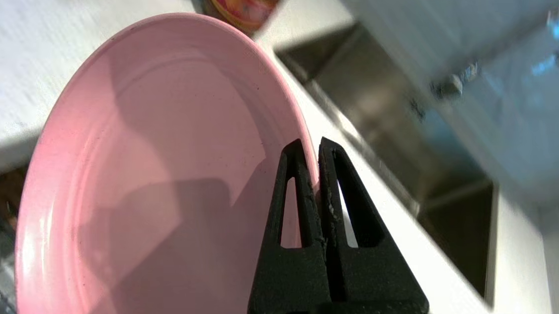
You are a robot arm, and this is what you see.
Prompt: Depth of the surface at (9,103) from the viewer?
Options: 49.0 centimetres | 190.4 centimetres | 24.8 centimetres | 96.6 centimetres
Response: 24.8 centimetres

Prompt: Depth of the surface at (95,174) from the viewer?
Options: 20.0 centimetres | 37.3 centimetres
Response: 20.0 centimetres

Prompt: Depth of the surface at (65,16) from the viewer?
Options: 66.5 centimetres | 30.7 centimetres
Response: 30.7 centimetres

